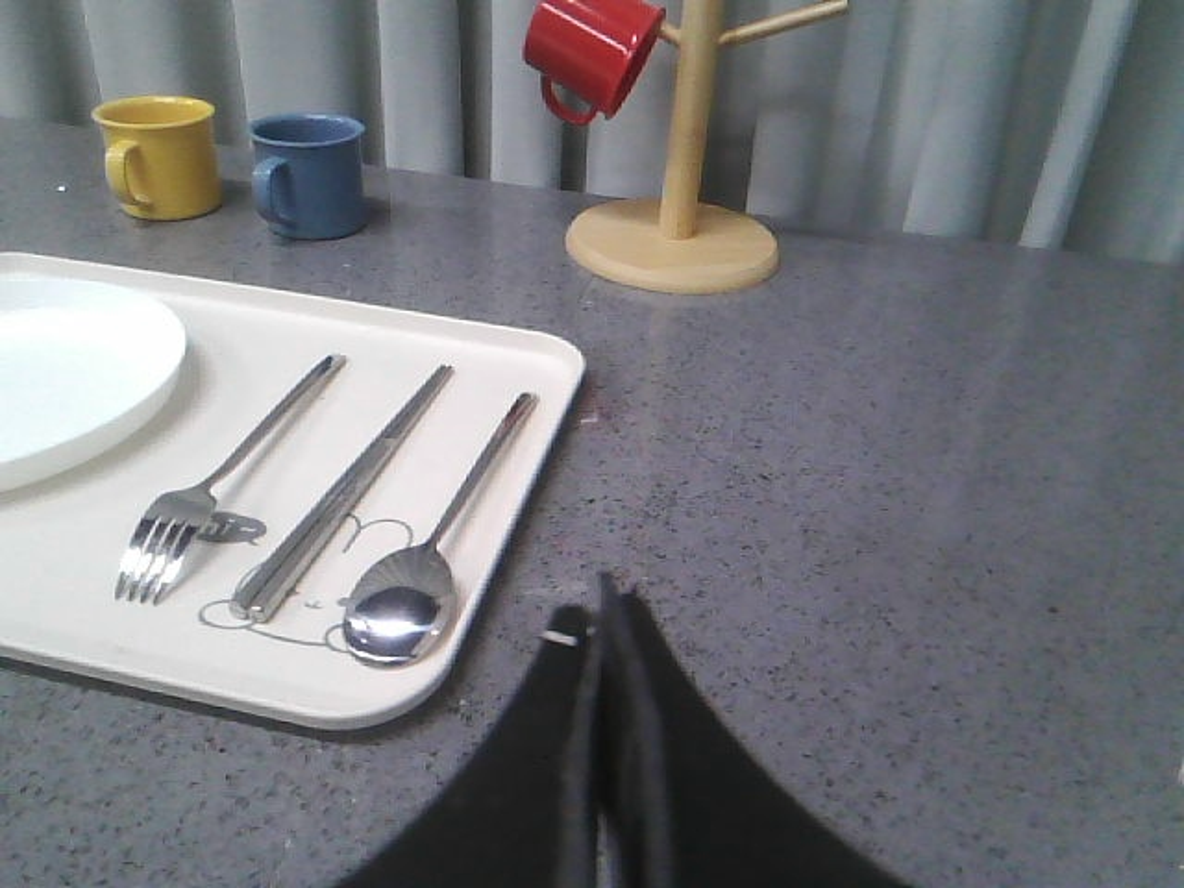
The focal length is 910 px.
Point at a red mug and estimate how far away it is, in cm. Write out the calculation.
Position in the image: (589, 47)
Edge pixels: (526, 61), (644, 61)
Size in pixels = 644 − 526 = 118 px
True size ≈ 7.6 cm
Distance = focal length × true size ÷ size in pixels = 910 × 7.6 ÷ 118 = 58.6 cm
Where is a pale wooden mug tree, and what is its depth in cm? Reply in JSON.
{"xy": [672, 245], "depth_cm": 62.0}
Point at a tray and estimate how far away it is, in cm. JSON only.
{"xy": [285, 670], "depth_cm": 30.9}
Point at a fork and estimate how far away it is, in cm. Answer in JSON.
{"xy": [174, 518], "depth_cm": 35.5}
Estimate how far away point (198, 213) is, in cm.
64.3
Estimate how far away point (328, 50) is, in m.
0.746
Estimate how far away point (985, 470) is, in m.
0.433
